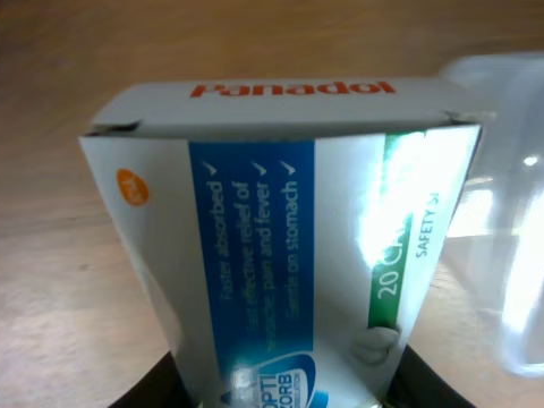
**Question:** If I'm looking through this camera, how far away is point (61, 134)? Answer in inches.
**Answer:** 7.4 inches

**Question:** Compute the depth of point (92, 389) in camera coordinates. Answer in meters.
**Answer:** 0.264 meters

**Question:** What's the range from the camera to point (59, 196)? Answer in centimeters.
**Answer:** 20.2 centimeters

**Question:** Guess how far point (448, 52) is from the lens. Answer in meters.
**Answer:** 0.189 meters

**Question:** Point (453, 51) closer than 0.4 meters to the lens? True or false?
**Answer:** true

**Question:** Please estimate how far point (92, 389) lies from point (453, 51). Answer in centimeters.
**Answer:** 31.6 centimeters

